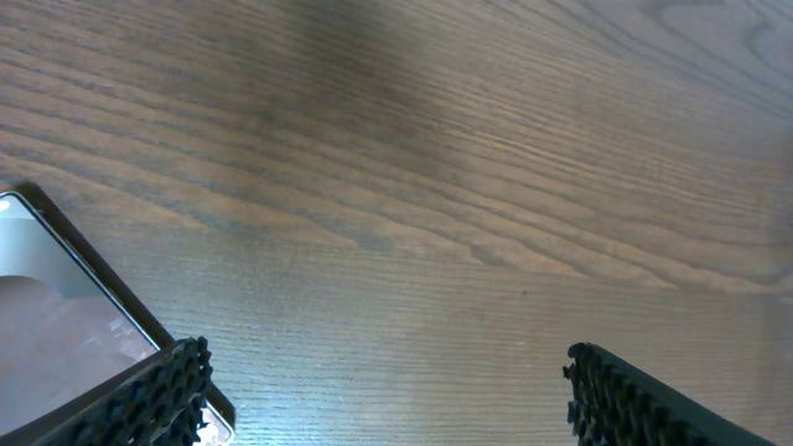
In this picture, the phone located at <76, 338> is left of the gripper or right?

left

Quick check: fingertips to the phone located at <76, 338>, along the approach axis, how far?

77 millimeters

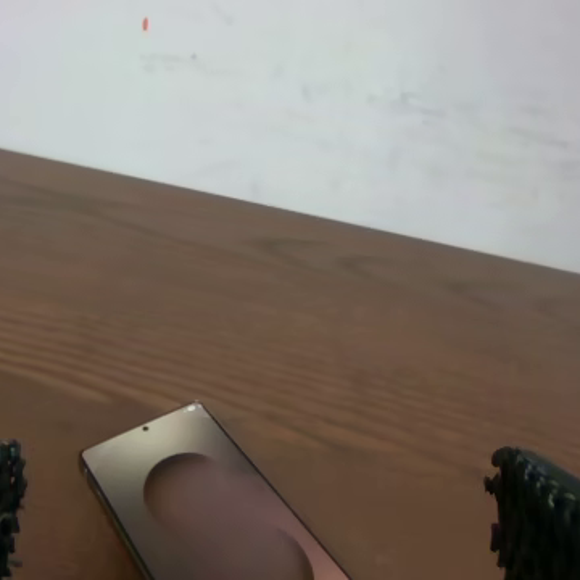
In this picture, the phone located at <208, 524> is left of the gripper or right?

left

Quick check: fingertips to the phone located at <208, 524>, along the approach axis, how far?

109 millimeters

